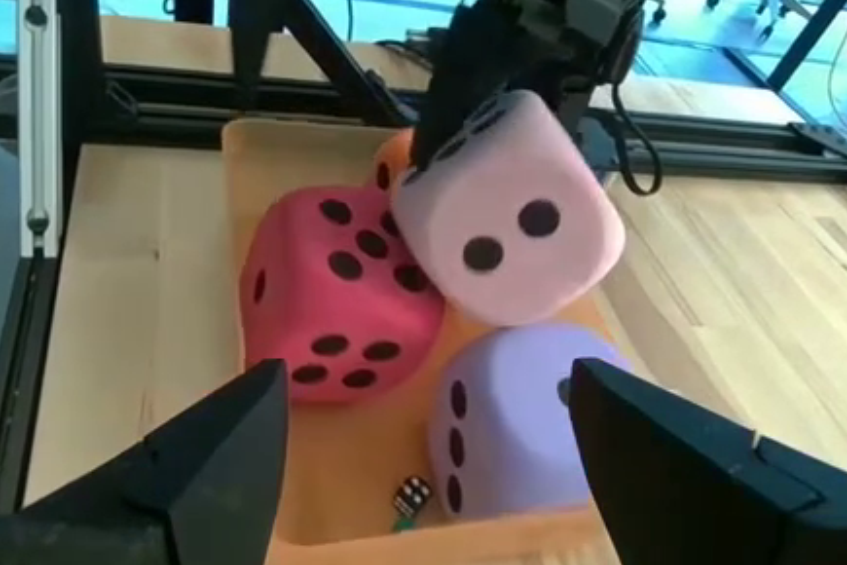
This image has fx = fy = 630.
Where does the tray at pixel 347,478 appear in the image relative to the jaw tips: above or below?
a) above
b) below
b) below
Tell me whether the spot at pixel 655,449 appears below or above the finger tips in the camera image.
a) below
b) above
a) below
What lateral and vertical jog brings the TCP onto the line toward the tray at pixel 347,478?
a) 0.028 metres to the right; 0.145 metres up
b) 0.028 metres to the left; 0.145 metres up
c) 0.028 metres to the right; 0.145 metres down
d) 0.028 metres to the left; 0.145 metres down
d) 0.028 metres to the left; 0.145 metres down
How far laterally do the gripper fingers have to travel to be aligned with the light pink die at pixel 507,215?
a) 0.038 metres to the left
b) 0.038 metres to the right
b) 0.038 metres to the right
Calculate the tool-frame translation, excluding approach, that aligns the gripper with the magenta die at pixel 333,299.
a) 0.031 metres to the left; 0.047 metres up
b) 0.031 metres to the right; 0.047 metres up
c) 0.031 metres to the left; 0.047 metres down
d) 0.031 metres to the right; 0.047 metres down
c) 0.031 metres to the left; 0.047 metres down
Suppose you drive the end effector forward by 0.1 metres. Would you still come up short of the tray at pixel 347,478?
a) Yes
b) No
a) Yes
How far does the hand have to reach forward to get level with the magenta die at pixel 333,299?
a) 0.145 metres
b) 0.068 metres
a) 0.145 metres
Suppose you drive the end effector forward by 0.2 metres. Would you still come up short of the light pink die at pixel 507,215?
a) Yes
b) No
b) No
